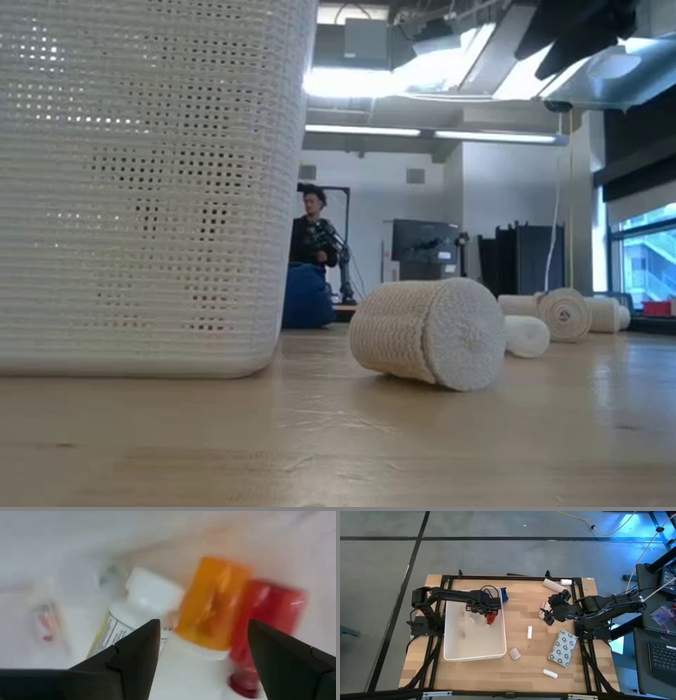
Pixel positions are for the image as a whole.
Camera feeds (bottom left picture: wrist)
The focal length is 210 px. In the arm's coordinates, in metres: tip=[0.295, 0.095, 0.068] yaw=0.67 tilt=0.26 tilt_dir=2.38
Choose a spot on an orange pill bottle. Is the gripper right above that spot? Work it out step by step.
Orange pill bottle: at (211, 603)
Going straight down, the gripper lands at: (194, 610)
Error right in the picture ≈ 0.013 m
Error up in the picture ≈ 0.006 m
Picture right, in the arm's axes = (cos(yaw), sin(yaw)) = (cos(0.67), sin(0.67)) = (0.784, 0.621)
Picture up, in the arm's axes = (-sin(yaw), cos(yaw)) = (-0.621, 0.784)
Move = error right × picture right + error up × picture up = 0.013 × (0.784, 0.621) + 0.006 × (-0.621, 0.784) = (0.006, 0.013) m
New position = tip + move = (0.295, 0.095) + (0.006, 0.013) = (0.301, 0.108) m
Length of the move = √(0.006² + 0.013²) = 0.014 m
Lined up (within 0.02 m)? 0.014 < 0.02, so yes
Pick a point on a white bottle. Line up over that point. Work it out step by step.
White bottle: at (136, 607)
Going straight down, the gripper lands at: (194, 610)
Error right in the picture ≈ -0.043 m
Error up in the picture ≈ 0.004 m
Picture right, in the arm's axes = (cos(yaw), sin(yaw)) = (cos(0.67), sin(0.67)) = (0.784, 0.621)
Picture up, in the arm's axes = (-sin(yaw), cos(yaw)) = (-0.621, 0.784)
Move = error right × picture right + error up × picture up = -0.043 × (0.784, 0.621) + 0.004 × (-0.621, 0.784) = (-0.036, -0.024) m
New position = tip + move = (0.295, 0.095) + (-0.036, -0.024) = (0.259, 0.071) m
Length of the move = √((-0.036)² + (-0.024)²) = 0.043 m
Lined up to begin with (within 0.02 m)? 0.043 ≥ 0.02, so no
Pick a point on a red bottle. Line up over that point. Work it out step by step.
Red bottle: at (268, 605)
Going straight down, the gripper lands at: (194, 610)
Error right in the picture ≈ 0.054 m
Error up in the picture ≈ 0.006 m
Picture right, in the arm's axes = (cos(yaw), sin(yaw)) = (cos(0.67), sin(0.67)) = (0.784, 0.621)
Picture up, in the arm's axes = (-sin(yaw), cos(yaw)) = (-0.621, 0.784)
Move = error right × picture right + error up × picture up = 0.054 × (0.784, 0.621) + 0.006 × (-0.621, 0.784) = (0.039, 0.038) m
New position = tip + move = (0.295, 0.095) + (0.039, 0.038) = (0.334, 0.133) m
Length of the move = √(0.039² + 0.038²) = 0.054 m
Lined up to begin with (within 0.02 m)? 0.054 ≥ 0.02, so no
